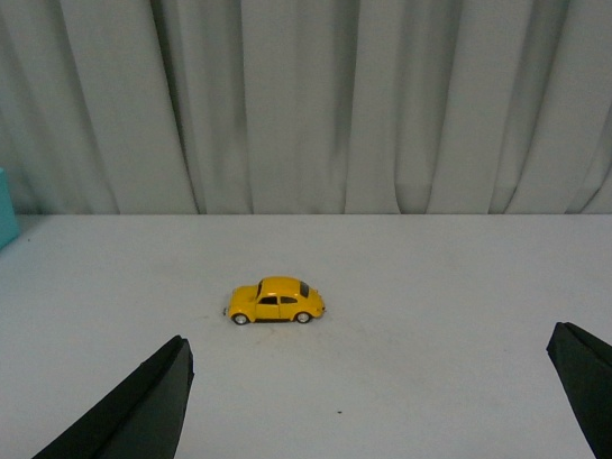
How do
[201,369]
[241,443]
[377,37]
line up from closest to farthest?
[241,443] → [201,369] → [377,37]

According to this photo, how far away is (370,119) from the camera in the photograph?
1.823ft

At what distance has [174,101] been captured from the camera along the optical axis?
23.09 inches

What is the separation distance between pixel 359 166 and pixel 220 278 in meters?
0.234

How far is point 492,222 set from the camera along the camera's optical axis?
69.2cm

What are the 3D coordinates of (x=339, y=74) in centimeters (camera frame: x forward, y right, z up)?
(54.9, 4.1, 18.9)

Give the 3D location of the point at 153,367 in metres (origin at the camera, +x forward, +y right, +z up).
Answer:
(0.088, -0.030, -0.027)

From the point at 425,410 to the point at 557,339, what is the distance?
33.0 cm

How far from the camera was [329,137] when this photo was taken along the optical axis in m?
0.586

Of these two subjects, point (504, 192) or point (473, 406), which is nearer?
point (473, 406)

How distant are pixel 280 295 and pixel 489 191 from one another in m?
0.341

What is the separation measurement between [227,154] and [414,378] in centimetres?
37.0

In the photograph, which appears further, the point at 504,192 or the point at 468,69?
the point at 504,192

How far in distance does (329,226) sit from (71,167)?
37.4 centimetres

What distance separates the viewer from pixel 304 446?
363mm

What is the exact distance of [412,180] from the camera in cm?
62.0

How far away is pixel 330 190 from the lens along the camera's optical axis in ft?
2.042

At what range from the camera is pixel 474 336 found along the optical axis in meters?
0.471

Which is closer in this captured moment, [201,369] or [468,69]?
[201,369]

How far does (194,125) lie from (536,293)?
47.8cm

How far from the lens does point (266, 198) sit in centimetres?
62.1

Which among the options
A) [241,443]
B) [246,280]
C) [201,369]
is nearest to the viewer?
[241,443]

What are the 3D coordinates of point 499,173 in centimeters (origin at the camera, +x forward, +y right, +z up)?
(61.4, 26.8, 7.8)
